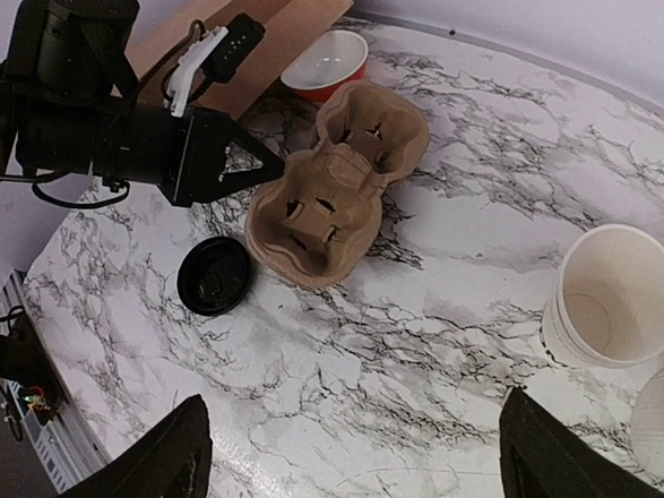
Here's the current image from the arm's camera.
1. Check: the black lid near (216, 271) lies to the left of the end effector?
Yep.
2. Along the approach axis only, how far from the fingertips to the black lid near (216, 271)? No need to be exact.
Approx. 29 cm.
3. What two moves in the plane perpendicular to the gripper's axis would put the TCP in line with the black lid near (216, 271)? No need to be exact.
Left 15 cm and down 14 cm.
